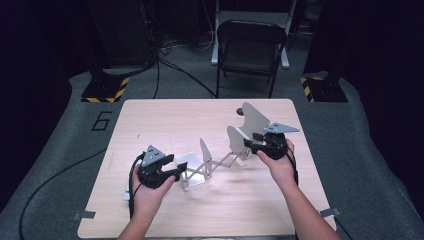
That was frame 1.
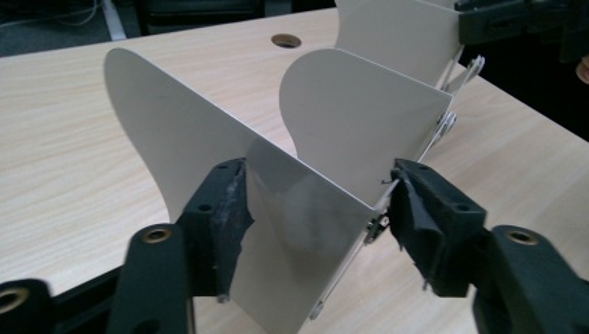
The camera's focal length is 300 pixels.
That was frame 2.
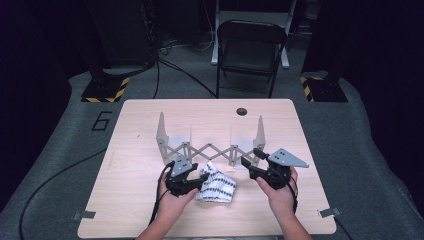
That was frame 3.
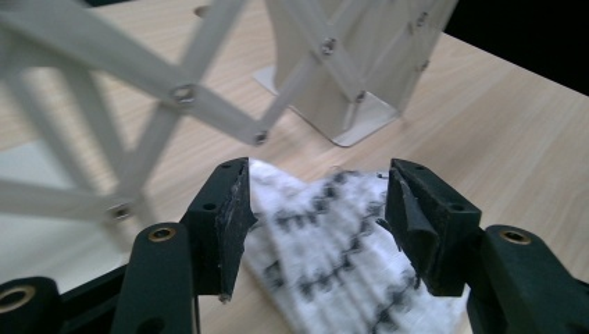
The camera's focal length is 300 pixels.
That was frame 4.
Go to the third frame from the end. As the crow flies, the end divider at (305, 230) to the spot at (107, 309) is 6.3 cm.
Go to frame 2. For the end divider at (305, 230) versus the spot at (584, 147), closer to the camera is the end divider at (305, 230).
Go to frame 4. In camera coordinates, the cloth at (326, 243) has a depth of 18.6 cm.
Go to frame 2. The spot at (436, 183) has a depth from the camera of 8.5 cm.
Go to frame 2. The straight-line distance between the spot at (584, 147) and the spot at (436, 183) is 47.7 cm.
